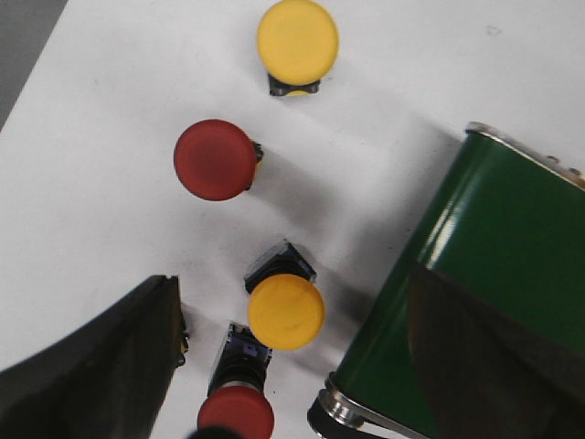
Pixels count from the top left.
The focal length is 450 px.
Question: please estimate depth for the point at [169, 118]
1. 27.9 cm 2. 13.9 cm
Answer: 1.

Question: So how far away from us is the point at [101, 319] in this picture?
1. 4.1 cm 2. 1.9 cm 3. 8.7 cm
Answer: 3.

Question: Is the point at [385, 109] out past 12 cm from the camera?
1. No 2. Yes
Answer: 2.

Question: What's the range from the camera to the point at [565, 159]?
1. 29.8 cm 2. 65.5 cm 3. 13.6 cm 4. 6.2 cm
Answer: 1.

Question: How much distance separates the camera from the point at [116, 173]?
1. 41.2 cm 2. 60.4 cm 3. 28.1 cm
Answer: 3.

